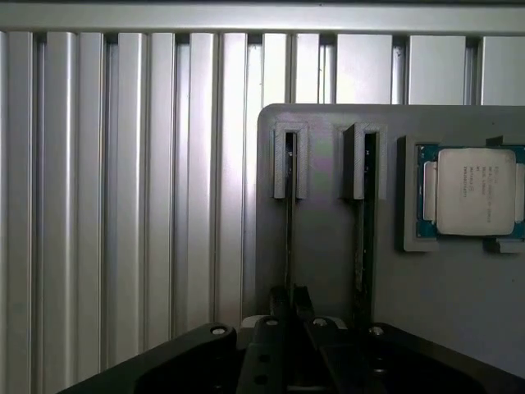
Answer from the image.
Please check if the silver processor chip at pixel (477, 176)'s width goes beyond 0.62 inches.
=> Yep.
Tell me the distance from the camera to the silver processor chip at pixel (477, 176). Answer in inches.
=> 6.0
